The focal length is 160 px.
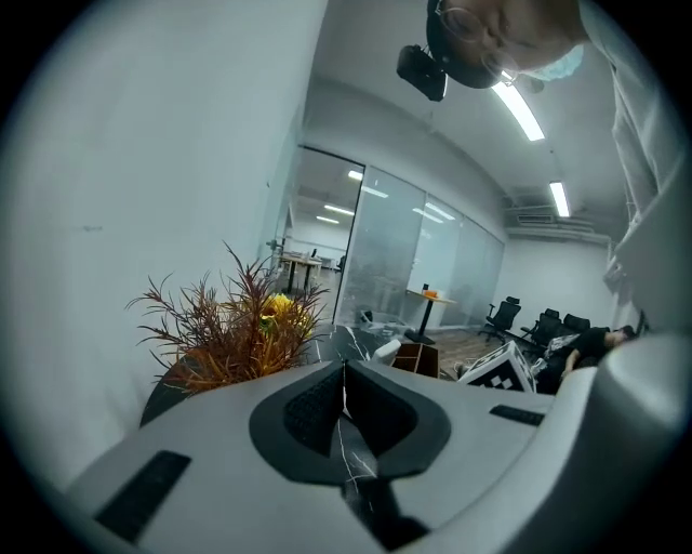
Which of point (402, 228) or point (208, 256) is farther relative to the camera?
point (402, 228)

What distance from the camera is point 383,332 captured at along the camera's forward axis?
7.044 feet

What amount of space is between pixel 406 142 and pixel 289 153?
202.2 cm

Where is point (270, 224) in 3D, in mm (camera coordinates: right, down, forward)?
(-553, -418, 1133)

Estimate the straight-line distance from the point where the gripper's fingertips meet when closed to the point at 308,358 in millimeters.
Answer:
394

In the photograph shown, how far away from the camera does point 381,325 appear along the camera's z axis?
2.256 metres

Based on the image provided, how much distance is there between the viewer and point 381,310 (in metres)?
2.519

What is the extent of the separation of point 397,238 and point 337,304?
131.5cm

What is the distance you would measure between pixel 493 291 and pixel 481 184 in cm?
272.8

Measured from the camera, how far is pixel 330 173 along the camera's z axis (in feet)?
6.443

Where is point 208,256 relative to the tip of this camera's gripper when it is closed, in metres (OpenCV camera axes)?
(-0.462, -0.131, 0.340)

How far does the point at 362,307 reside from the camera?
2.420 meters

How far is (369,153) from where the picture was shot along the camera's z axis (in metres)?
1.960

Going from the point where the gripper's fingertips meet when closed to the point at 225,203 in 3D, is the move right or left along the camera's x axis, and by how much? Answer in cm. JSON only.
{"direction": "left", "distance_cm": 44.4}

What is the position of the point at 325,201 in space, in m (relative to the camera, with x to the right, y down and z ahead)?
(-0.254, -1.079, 2.114)

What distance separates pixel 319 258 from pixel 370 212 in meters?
1.033

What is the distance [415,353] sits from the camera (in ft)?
1.416

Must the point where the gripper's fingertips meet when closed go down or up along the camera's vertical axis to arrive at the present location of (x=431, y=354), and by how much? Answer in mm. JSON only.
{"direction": "down", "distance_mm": 161}

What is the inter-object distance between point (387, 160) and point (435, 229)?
136.8 cm

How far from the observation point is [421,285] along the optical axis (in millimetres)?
2643

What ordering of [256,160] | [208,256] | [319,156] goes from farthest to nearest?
[319,156] > [256,160] > [208,256]

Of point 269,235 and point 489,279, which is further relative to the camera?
point 489,279

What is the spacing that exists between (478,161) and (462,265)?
2.103 meters

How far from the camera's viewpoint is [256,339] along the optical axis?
164 millimetres

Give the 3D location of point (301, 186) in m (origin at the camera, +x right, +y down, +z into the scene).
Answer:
(-0.565, -1.220, 1.926)

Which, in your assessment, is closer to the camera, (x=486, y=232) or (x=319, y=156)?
(x=319, y=156)

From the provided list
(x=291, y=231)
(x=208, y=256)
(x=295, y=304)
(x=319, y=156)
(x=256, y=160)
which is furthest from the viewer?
(x=291, y=231)
